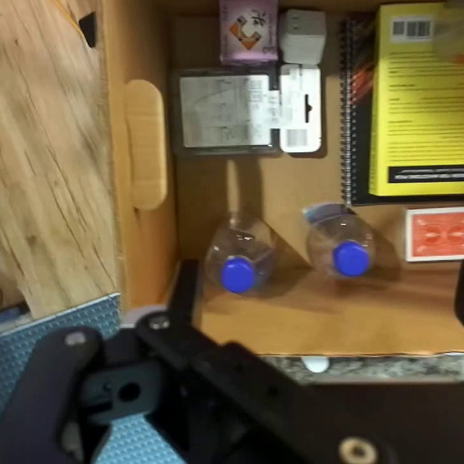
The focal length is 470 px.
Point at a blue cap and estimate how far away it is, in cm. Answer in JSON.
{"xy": [352, 258], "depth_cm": 41.4}
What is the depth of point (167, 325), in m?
0.115
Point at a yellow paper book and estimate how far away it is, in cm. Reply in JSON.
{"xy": [437, 97], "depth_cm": 52.3}
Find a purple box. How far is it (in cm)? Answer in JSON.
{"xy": [249, 36], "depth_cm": 49.6}
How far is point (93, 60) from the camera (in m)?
1.338
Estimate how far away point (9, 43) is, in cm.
134.7
